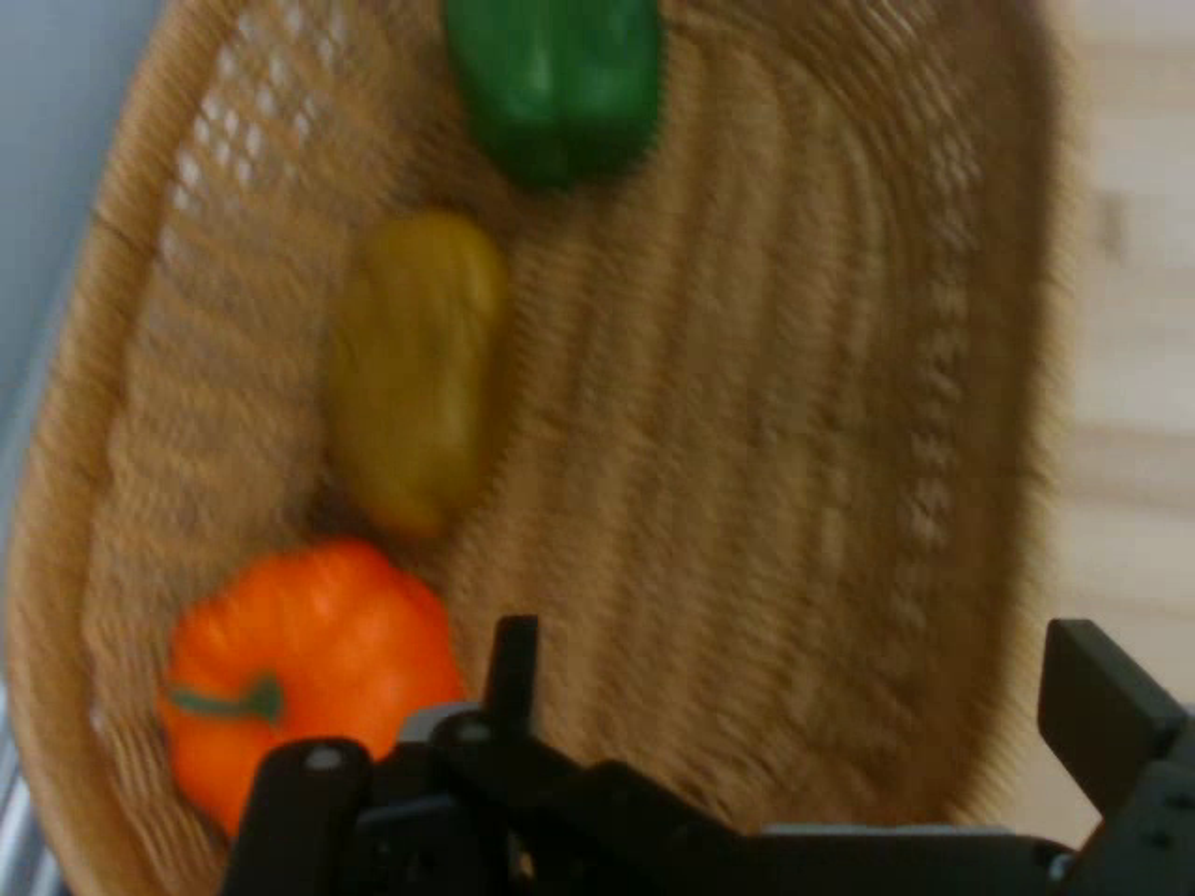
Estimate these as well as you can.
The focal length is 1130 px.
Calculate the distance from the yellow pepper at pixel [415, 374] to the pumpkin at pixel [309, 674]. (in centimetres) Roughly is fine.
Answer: 8 cm
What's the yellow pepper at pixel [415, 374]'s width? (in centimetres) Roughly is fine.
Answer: 5 cm
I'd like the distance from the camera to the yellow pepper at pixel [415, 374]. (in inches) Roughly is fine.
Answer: 12 in
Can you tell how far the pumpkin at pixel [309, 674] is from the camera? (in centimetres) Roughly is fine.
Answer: 30 cm
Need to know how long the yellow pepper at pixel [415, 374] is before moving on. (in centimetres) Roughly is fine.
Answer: 9 cm
